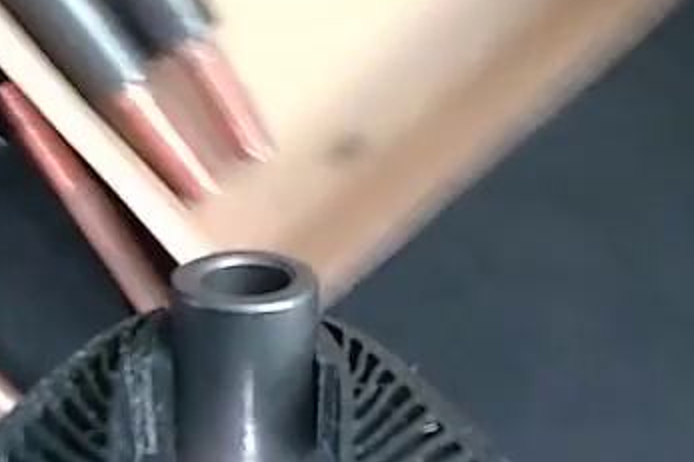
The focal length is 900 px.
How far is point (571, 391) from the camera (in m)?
0.287
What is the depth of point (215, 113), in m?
0.244
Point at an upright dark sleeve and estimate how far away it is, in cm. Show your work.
Position in the image: (247, 433)
Opposite edges: (177, 407), (316, 401)
Size in pixels = sqrt((316 - 177)^2 + (407 - 401)^2) = 139 px
Real size: about 1.9 cm
Depth = focal length * real size / size in pixels = 900 * 1.9 / 139 = 12.3 cm
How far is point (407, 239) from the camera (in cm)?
26.8
